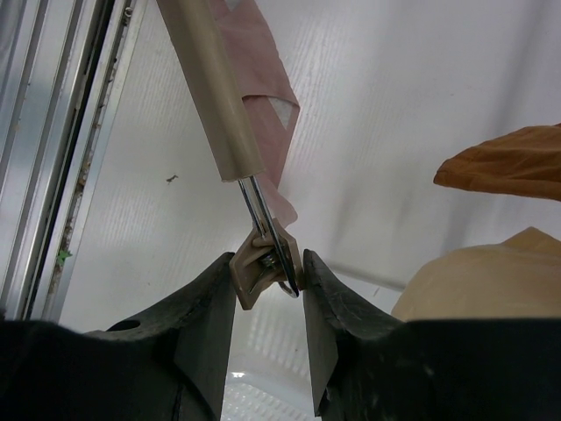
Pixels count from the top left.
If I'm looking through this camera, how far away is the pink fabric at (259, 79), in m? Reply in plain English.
The depth of the pink fabric at (259, 79) is 0.356 meters.
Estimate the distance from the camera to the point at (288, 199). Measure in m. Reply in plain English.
The depth of the point at (288, 199) is 0.378 meters.
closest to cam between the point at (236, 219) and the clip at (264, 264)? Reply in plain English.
Of the point at (236, 219) and the clip at (264, 264), the lower depth value goes to the clip at (264, 264).
